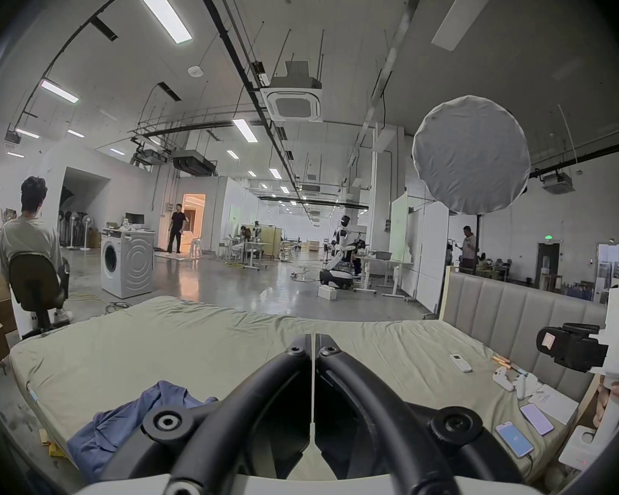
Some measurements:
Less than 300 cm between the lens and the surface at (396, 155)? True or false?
False
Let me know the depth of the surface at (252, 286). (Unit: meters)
3.892 m
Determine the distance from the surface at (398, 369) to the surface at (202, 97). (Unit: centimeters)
769.4 cm
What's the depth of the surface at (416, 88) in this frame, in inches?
155.8 in
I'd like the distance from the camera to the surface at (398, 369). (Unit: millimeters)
684 mm
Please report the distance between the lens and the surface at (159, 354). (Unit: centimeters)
57.8 cm
